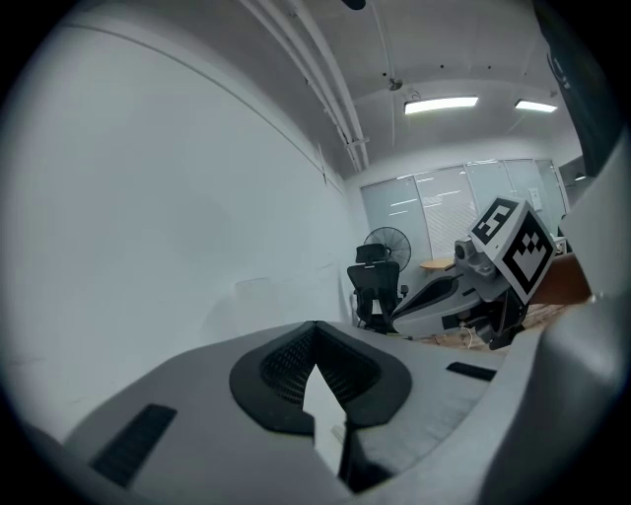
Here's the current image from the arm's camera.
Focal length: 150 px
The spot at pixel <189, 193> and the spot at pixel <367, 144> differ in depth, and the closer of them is the spot at pixel <189, 193>.
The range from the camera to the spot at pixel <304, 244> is 102 cm.
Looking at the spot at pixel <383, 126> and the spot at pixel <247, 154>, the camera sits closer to the spot at pixel <247, 154>.
